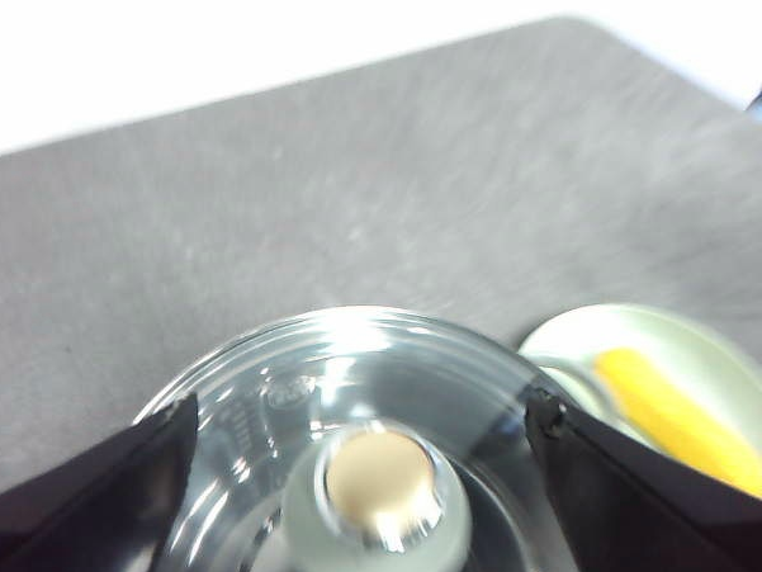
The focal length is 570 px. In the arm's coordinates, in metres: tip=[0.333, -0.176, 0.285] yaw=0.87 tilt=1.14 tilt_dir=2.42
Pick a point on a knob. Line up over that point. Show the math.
Knob: at (378, 502)
Spot straight below the gripper: (355, 568)
Error right in the picture ≈ 0.008 m
Error up in the picture ≈ 0.013 m
Picture right, in the arm's axes = (cos(yaw), sin(yaw)) = (cos(0.87), sin(0.87)) = (0.645, 0.764)
Picture up, in the arm's axes = (-sin(yaw), cos(yaw)) = (-0.764, 0.645)
Move = error right · picture right + error up · picture up = 0.008 · (0.645, 0.764) + 0.013 · (-0.764, 0.645) = (-0.005, 0.014) m
Goal = tip + move = (0.333, -0.176) + (-0.005, 0.014) = (0.328, -0.162) m
Distance to move = √((-0.005)² + 0.014²) = 0.015 m
Already lined up (within 0.02 m)? 0.015 < 0.02, so yes
